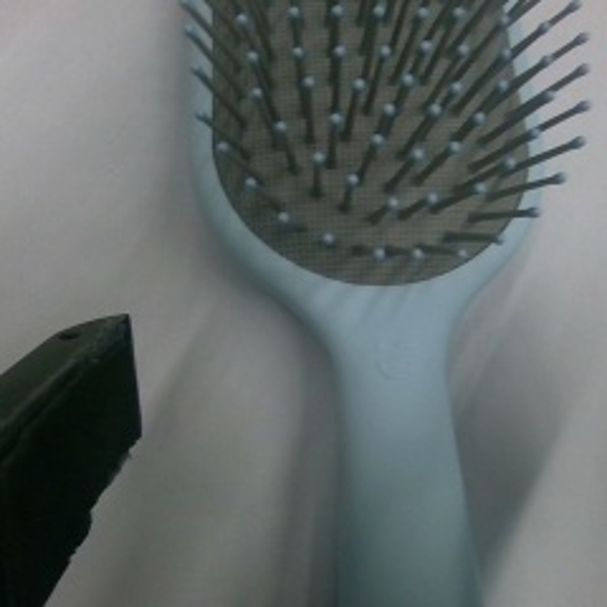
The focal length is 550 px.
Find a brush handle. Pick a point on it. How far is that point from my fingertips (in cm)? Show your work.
Where the fingertips would meet: pixel (383, 339), depth ≈ 11.4 cm
Brush handle: pixel (408, 565), depth ≈ 9.0 cm
Forward = object depth - fingertip depth = 9.0 - 11.4 = -2.4 cm
Right of the fingertips ≈ 0.2 cm
Down from the fingertips ≈ 3.5 cm
Total distance = √(forward² + right² + down²) = √((-2.4)² + 0.2² + 3.5²) = 4.2 cm
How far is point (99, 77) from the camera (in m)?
0.125
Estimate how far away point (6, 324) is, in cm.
11.1
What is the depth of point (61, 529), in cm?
6.7
